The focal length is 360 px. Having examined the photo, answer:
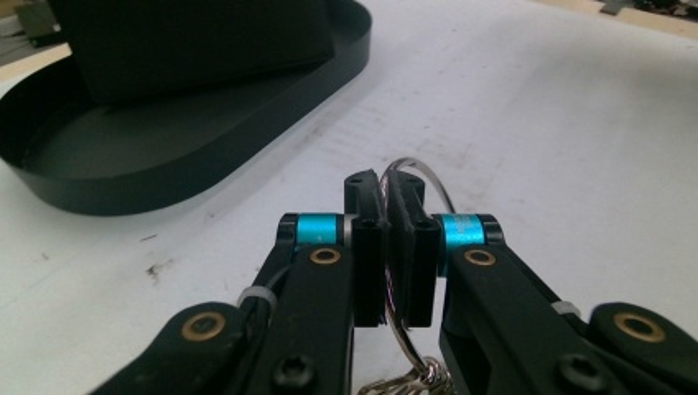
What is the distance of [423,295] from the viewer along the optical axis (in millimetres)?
85

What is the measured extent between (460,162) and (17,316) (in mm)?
244

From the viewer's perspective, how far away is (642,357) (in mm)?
51

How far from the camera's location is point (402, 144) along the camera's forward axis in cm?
24.4

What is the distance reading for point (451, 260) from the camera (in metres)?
0.075

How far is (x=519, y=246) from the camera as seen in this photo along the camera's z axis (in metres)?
0.190

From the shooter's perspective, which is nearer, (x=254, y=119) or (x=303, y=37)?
(x=254, y=119)

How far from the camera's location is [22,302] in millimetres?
162

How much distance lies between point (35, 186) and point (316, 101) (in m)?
0.175

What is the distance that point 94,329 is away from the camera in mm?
154

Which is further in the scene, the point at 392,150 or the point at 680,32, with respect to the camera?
the point at 680,32

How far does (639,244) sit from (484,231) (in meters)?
0.166

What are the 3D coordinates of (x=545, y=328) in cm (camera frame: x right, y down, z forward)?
(3.1, 2.0, 5.5)

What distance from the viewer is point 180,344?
5.3 centimetres

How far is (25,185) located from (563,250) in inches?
12.17

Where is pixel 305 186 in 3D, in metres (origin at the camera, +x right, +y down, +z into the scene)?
(-0.025, -0.006, 0.214)

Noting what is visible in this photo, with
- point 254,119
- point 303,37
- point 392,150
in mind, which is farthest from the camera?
point 303,37

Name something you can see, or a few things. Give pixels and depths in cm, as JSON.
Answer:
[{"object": "black oval tray", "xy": [167, 175], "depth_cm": 18.9}]
